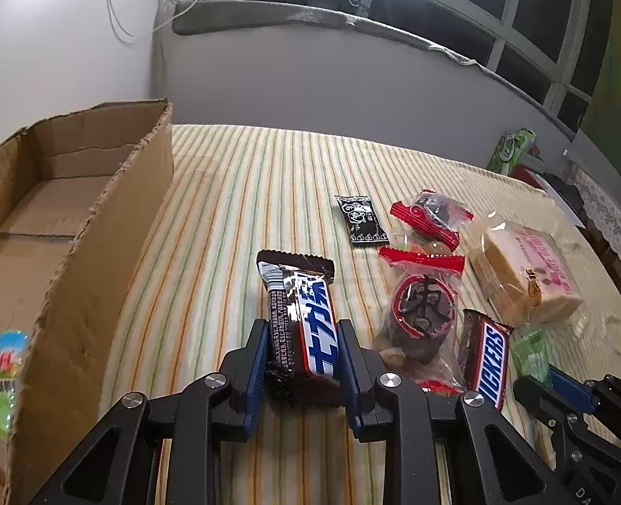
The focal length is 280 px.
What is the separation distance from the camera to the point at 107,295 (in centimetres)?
9.4

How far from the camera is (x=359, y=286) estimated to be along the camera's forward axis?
0.519 feet

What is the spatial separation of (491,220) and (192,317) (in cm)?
21.0

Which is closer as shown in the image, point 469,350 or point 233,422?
point 233,422

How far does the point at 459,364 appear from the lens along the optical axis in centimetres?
11.5

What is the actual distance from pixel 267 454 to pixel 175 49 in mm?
766

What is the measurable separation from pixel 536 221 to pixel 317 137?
1.035ft

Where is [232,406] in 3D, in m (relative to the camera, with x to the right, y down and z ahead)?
(-0.022, 0.044, 0.070)

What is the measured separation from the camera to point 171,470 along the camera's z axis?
4.2 centimetres

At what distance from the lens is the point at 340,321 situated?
11.3 centimetres

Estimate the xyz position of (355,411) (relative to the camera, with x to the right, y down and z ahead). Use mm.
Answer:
(13, 45, 70)

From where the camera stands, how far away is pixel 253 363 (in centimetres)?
8.7

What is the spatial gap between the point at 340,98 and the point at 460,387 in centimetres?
72.3

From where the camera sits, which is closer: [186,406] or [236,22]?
[186,406]

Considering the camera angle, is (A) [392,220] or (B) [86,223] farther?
(A) [392,220]

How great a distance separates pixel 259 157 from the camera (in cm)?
24.0

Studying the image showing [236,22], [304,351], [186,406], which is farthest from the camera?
[236,22]

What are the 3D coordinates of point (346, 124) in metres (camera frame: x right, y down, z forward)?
(0.101, -0.354, 0.715)

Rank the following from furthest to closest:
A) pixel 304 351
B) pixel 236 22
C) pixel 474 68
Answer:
pixel 474 68 → pixel 236 22 → pixel 304 351

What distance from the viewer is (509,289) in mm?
150

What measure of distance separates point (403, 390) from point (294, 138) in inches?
10.56

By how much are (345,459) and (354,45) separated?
75.6cm

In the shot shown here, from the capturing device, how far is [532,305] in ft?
0.43
